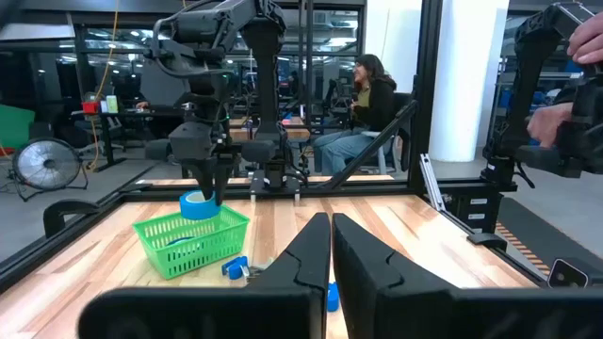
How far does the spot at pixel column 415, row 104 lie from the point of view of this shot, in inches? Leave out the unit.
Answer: 28.6
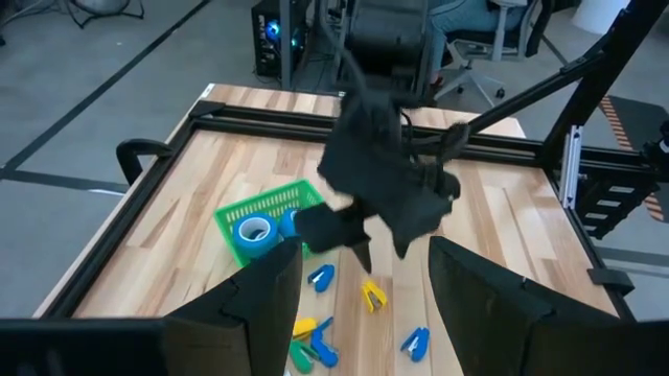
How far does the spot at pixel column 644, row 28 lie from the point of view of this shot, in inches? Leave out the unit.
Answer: 19.5
